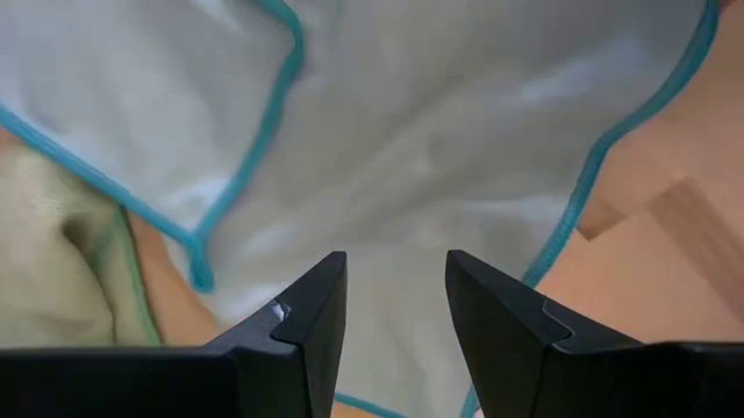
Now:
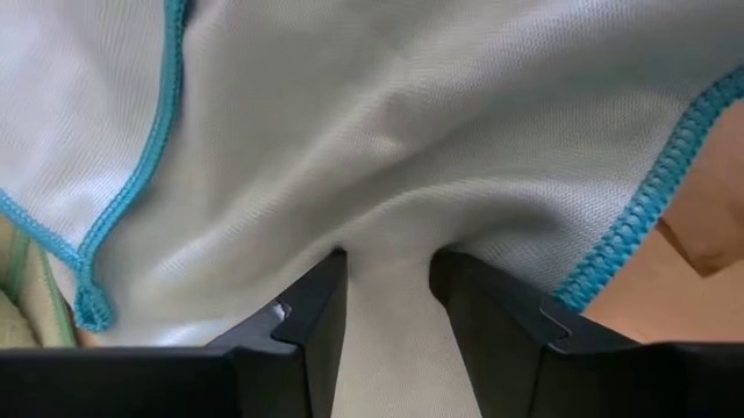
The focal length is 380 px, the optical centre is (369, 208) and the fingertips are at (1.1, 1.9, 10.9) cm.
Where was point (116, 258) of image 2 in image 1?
[219, 240]
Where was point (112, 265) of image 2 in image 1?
[216, 245]
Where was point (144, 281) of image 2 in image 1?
[239, 258]
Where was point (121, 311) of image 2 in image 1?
[222, 279]
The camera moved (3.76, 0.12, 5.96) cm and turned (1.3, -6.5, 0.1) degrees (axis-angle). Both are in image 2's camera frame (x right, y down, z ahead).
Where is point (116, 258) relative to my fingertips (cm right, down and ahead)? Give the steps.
Match in image 1: (219, 240)
Lens distortion: small
Corrected for the turn = (219, 240) rotated by (-1.3, 6.5, -0.1) degrees = (267, 248)
Disparity in x = 267 - 116 = 151 px
Pixels from centre = 267 - 369 = -102 px
Depth = (focal length * move right - pixels from centre * move ahead) / disparity = (380 * 3.76 - (-102) * 5.96) / 151 = (1428.8 - (-607.92)) / 151 = 2036.72 / 151 = 13.5 cm
Right of the camera = (x - centre x) * depth / focal length = (116 - 369) * 13.5 / 380 = -9.0 cm
Down from the camera = (y - centre y) * depth / focal length = (258 - 208) * 13.5 / 380 = 1.8 cm
From the fingertips = (right, down, depth) - fingertips = (-9.0, 1.8, 13.5) - (1.1, 1.9, 10.9) = (-10.1, -0.1, 2.6) cm
Would the fingertips close on that exact spot? no
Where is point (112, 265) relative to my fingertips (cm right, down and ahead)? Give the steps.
Match in image 1: (216, 245)
Lens distortion: small
Corrected for the turn = (216, 245) rotated by (-1.3, 6.5, -0.1) degrees = (264, 252)
Disparity in x = 264 - 112 = 152 px
Pixels from centre = 264 - 369 = -105 px
Depth = (focal length * move right - pixels from centre * move ahead) / disparity = (380 * 3.76 - (-105) * 5.96) / 152 = (1428.8 - (-625.8)) / 152 = 2054.6 / 152 = 13.5 cm
Right of the camera = (x - centre x) * depth / focal length = (112 - 369) * 13.5 / 380 = -9.1 cm
Down from the camera = (y - centre y) * depth / focal length = (265 - 208) * 13.5 / 380 = 2.0 cm
From the fingertips = (right, down, depth) - fingertips = (-9.1, 2.0, 13.5) - (1.1, 1.9, 10.9) = (-10.2, 0.1, 2.6) cm
Would the fingertips close on that exact spot? no
